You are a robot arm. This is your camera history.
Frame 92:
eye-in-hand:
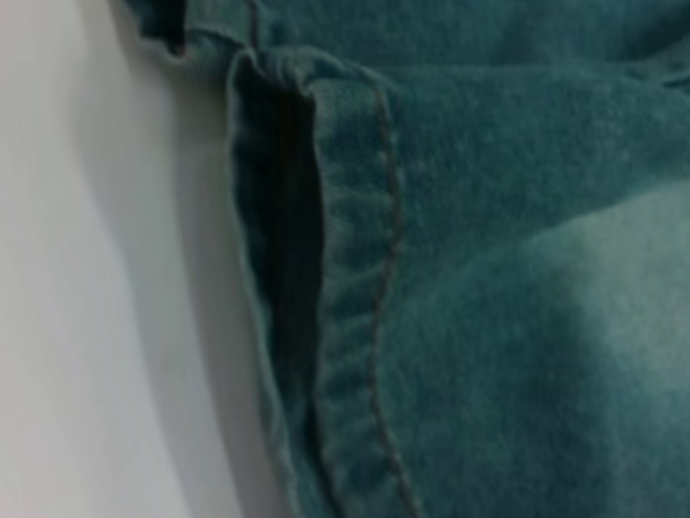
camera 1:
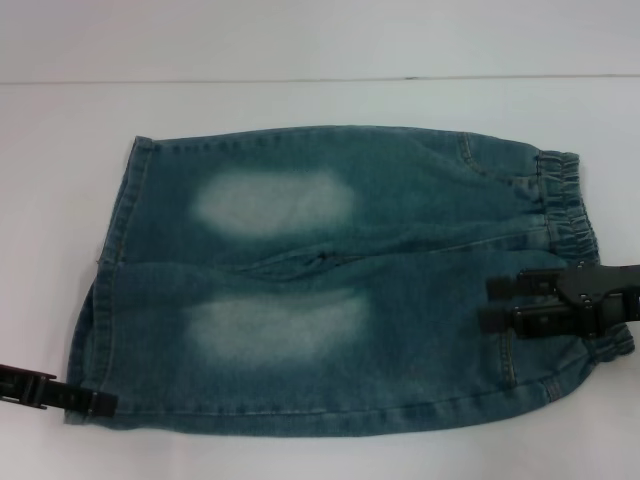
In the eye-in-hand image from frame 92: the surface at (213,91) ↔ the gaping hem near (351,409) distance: 7.4 cm
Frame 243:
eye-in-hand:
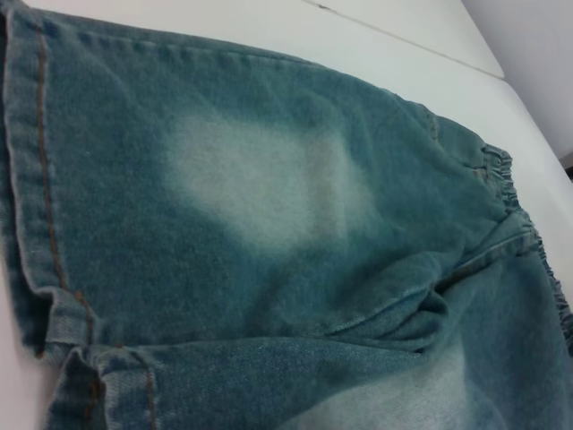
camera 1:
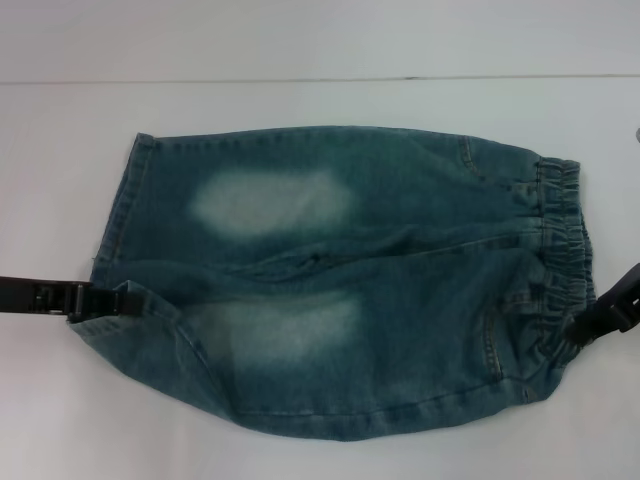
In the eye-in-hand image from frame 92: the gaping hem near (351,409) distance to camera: 19.8 cm
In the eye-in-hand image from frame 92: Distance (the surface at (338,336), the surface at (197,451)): 3.6 cm
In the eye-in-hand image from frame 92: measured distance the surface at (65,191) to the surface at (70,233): 0.8 cm
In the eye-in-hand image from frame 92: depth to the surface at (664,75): 27.3 cm
